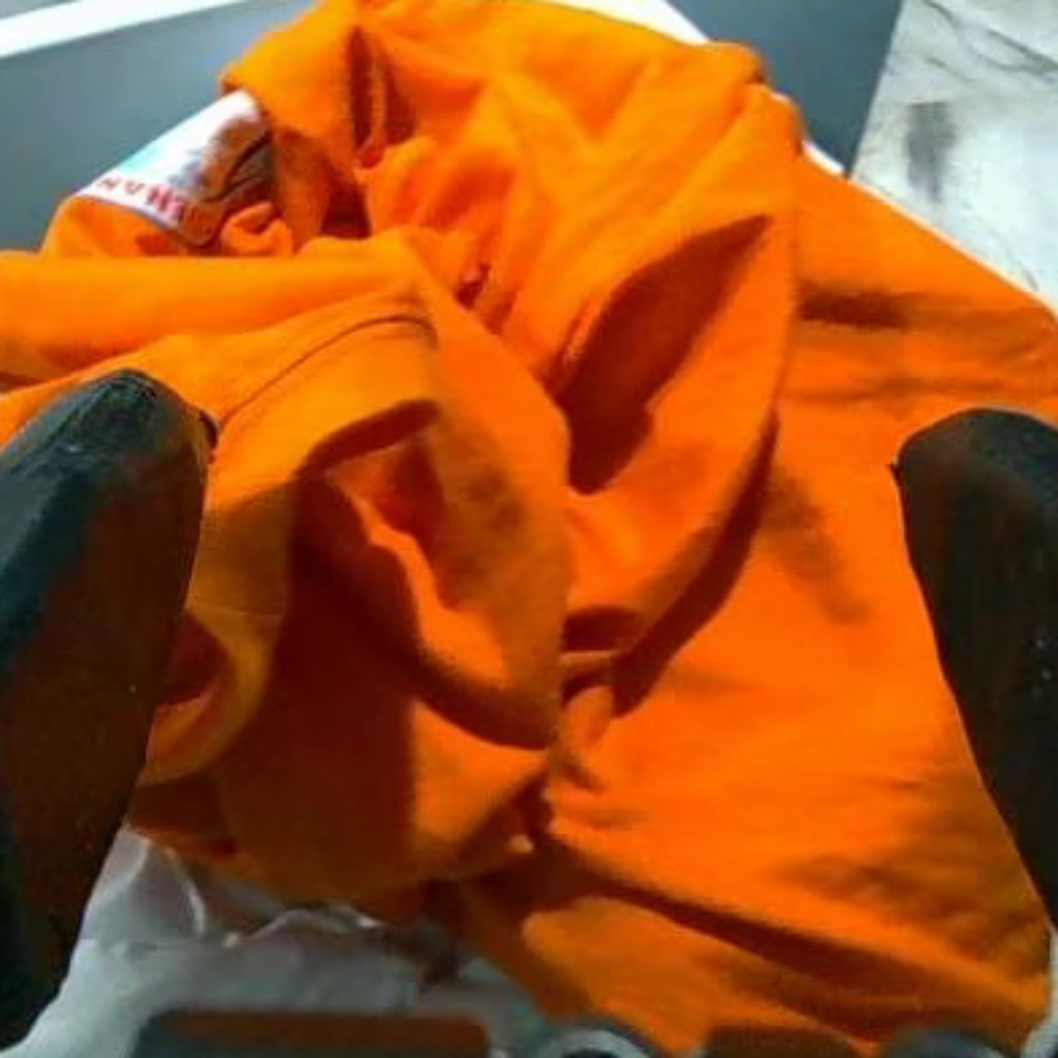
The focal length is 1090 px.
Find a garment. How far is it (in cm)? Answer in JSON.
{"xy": [538, 446], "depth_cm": 21.4}
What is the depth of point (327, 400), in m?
0.147
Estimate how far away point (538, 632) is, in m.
0.198
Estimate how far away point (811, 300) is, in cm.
24.3
